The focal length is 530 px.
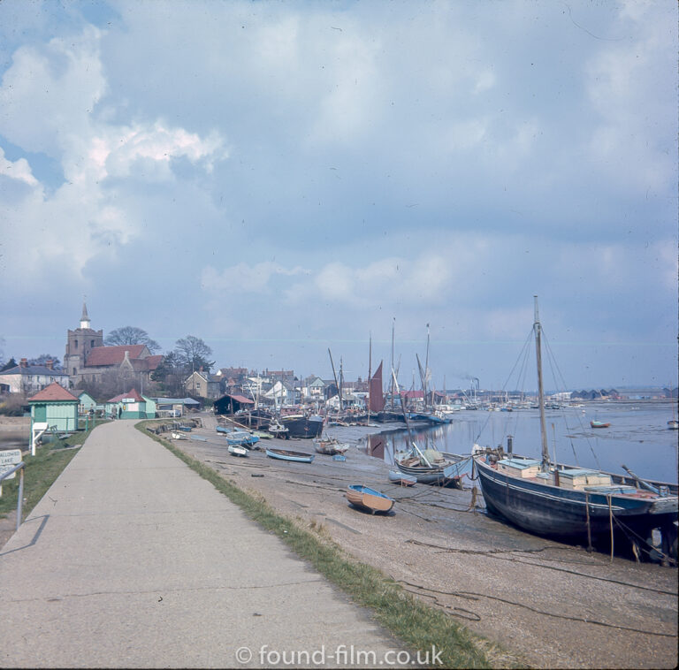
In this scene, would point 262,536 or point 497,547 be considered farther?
point 497,547

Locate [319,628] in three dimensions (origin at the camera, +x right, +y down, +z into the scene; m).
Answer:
(-0.22, 3.22, 5.86)

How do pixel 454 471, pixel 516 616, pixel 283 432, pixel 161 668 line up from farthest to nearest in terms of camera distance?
pixel 283 432
pixel 454 471
pixel 516 616
pixel 161 668

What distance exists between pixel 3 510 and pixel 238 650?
11935mm

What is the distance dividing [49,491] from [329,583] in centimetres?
1223

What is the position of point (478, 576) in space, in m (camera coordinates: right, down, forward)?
(3.02, 5.25, 11.58)

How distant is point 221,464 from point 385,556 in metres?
18.9

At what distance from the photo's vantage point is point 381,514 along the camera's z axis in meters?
19.1

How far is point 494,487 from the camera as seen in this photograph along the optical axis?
21531 millimetres

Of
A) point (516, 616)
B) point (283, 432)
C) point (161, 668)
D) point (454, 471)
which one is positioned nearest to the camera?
point (161, 668)

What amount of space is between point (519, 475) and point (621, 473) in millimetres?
18692

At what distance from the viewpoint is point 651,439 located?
55.3 m

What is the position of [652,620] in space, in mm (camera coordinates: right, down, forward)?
(5847, 5335, 9977)

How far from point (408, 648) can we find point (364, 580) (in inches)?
86.9

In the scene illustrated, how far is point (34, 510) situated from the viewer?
1309 cm

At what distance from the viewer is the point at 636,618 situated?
998 centimetres

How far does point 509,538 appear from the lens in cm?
1828

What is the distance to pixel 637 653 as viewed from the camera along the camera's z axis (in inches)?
282

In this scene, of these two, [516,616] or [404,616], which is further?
[516,616]

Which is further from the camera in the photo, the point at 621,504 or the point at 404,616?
the point at 621,504

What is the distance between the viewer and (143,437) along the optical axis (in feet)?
124

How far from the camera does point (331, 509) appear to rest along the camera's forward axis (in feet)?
61.1

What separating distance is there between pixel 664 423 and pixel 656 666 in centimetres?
8160
